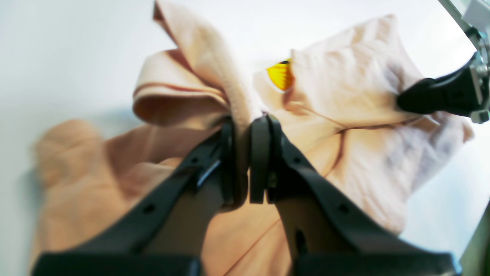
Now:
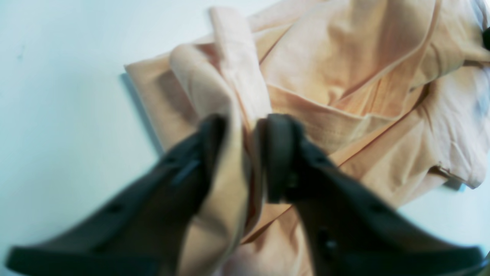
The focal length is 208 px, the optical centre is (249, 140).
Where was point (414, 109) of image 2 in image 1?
[333, 169]
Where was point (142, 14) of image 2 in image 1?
[92, 103]
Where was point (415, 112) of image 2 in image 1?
[333, 172]
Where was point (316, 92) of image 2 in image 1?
hidden
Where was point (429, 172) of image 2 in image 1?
hidden
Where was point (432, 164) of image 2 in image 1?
hidden
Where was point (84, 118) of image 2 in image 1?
[25, 199]
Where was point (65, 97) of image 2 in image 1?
[9, 180]
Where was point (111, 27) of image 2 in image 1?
[61, 115]
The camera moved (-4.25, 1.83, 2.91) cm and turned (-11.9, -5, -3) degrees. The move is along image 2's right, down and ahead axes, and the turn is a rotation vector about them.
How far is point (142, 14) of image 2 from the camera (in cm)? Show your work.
Match in image 1: (92, 103)
Lens distortion: small
With the camera's turn undone = (92, 103) rotated by (11.9, 5, 3) degrees = (113, 52)
Parallax in y = 52 - 14 = 38 px
Pixels from centre = 52 - 140 = -88 px
Depth = (focal length * move down - pixels from centre * move ahead) / parallax = (208 * 1.83 - (-88) * 2.91) / 38 = (380.64 - (-256.08)) / 38 = 636.72 / 38 = 16.8 cm
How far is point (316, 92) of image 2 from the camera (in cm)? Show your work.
Match in image 1: hidden, so can't triangulate
Estimated depth ~ 14.8 cm
